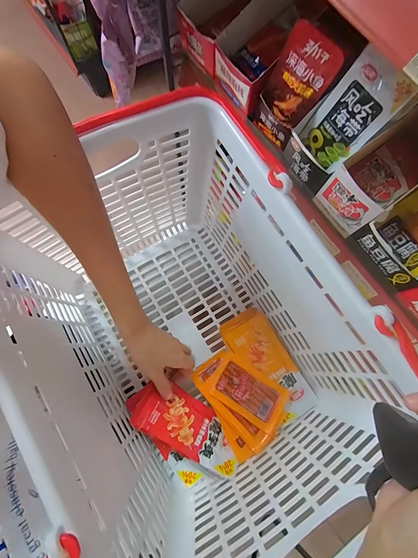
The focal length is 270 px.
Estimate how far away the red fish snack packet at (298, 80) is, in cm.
33.0
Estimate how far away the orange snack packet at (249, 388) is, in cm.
39.6
